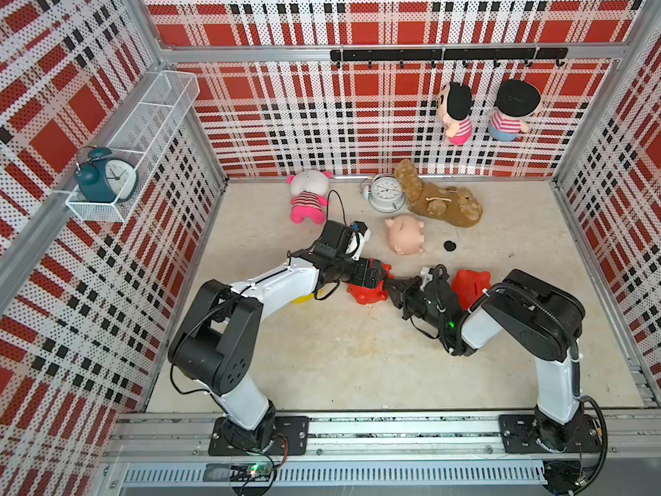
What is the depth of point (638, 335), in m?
0.924
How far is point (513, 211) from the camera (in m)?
1.164
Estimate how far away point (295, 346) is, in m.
0.883
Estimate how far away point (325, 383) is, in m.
0.823
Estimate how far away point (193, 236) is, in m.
1.112
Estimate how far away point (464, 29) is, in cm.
88.9
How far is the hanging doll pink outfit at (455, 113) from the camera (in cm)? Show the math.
Endpoints: (455, 82), (455, 144)
True size: about 16.6 cm
Size in pixels = 144 - 82 = 62 px
Focal length: about 360 px
Depth = focal length * true size / size in pixels = 360 * 16.6 / 62 = 96.4 cm
